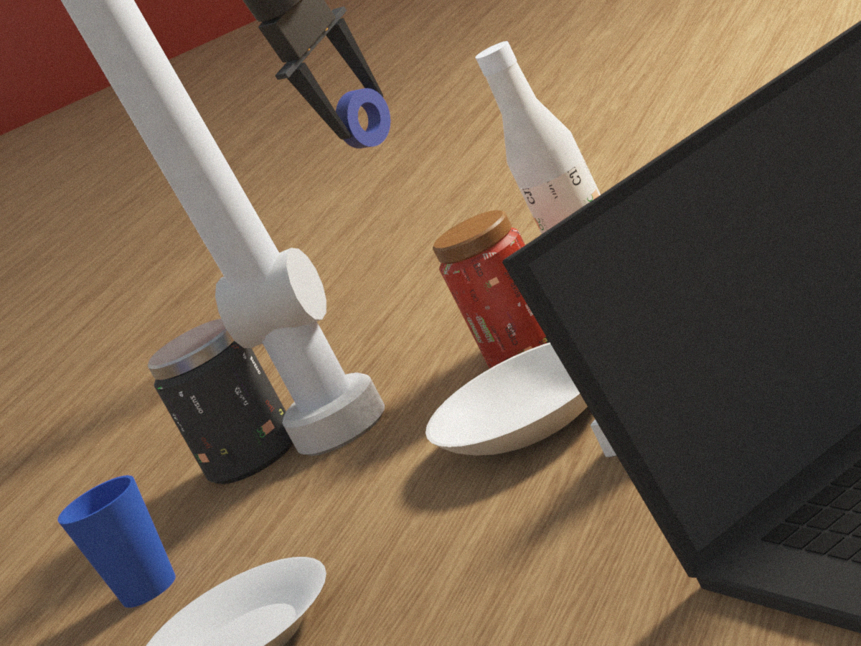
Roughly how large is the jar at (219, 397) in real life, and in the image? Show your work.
Actual span ~ 13.9 cm
Opposite edges: (183, 334), (261, 470)
Span in the image = sqrt((261 - 183)**2 + (470 - 334)**2) = 157 px
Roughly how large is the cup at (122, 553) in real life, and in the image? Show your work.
Actual span ~ 10.2 cm
Opposite edges: (90, 489), (146, 601)
Span in the image = sqrt((146 - 90)**2 + (601 - 489)**2) = 125 px
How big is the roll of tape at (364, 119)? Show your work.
Actual span ~ 5.9 cm
Opposite edges: (357, 90), (371, 145)
Span in the image = sqrt((371 - 357)**2 + (145 - 90)**2) = 57 px
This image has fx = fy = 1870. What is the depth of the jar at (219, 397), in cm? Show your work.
Distance = focal length * actual span / span in the image = 1870 * 13.9 / 157 = 165.6 cm
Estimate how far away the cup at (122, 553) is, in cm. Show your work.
Distance = focal length * actual span / span in the image = 1870 * 10.2 / 125 = 152.6 cm
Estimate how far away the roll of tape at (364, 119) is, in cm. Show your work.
Distance = focal length * actual span / span in the image = 1870 * 5.9 / 57 = 193.6 cm
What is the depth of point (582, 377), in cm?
103.4
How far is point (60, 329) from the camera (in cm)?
256.6
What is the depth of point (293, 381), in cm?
156.7
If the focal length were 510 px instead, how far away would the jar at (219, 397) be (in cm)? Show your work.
Distance = focal length * actual span / span in the image = 510 * 13.9 / 157 = 45.2 cm
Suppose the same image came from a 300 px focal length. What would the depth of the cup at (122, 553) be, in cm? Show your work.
Distance = focal length * actual span / span in the image = 300 * 10.2 / 125 = 24.5 cm
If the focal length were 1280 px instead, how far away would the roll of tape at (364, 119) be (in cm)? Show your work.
Distance = focal length * actual span / span in the image = 1280 * 5.9 / 57 = 132.5 cm
